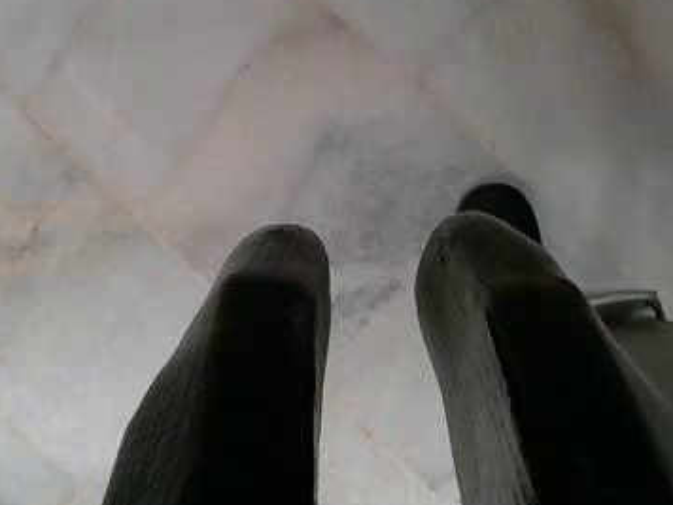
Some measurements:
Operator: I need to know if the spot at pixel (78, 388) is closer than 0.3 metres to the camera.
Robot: No.
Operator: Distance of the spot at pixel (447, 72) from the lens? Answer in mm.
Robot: 633 millimetres.
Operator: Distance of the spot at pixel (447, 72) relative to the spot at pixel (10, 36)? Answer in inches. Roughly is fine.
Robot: 15 inches.
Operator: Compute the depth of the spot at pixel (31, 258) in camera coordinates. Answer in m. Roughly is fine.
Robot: 0.70 metres.
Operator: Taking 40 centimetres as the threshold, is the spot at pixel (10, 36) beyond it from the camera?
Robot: Yes.
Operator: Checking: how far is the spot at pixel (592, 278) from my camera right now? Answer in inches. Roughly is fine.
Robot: 25 inches.
